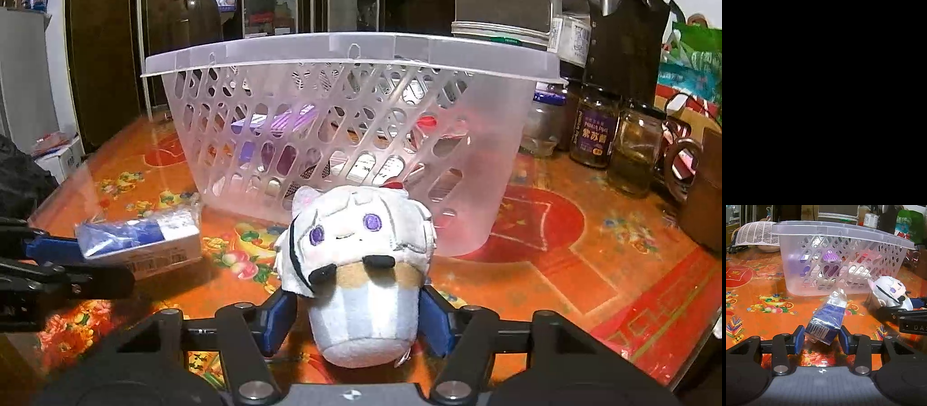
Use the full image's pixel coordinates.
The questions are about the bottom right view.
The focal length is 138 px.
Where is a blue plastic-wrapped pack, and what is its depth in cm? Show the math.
Pixel: (827, 317)
Endpoints: (817, 309), (841, 324)
Apparent span = sqrt((841 - 817)^2 + (324 - 309)^2) = 28 px
Actual span: about 3.1 cm
Distance from the camera = focal length * actual span / apparent span = 138 * 3.1 / 28 = 15.3 cm
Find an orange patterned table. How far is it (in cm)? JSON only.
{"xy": [729, 313], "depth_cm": 20.0}
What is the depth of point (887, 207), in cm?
49.4
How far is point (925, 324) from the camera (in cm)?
12.5
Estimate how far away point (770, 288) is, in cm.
28.1
